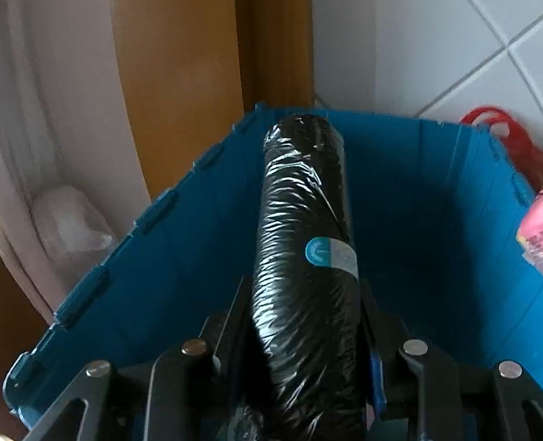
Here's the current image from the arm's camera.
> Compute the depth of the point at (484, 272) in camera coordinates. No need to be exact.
Roughly 34 centimetres.
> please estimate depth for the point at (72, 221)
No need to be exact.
Roughly 90 centimetres.
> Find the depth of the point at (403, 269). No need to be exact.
Roughly 59 centimetres.
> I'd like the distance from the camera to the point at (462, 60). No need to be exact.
Roughly 53 centimetres.
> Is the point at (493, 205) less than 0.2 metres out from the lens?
No.
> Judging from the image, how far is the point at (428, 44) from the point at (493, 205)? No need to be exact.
Roughly 39 centimetres.
